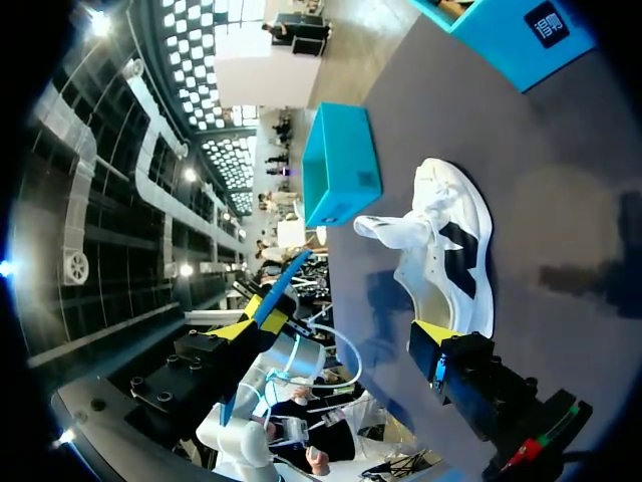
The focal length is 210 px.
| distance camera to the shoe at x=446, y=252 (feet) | 0.8 |
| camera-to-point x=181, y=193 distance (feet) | 17.5 |
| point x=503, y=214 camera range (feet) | 0.7 |
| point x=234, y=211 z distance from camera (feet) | 23.3 |
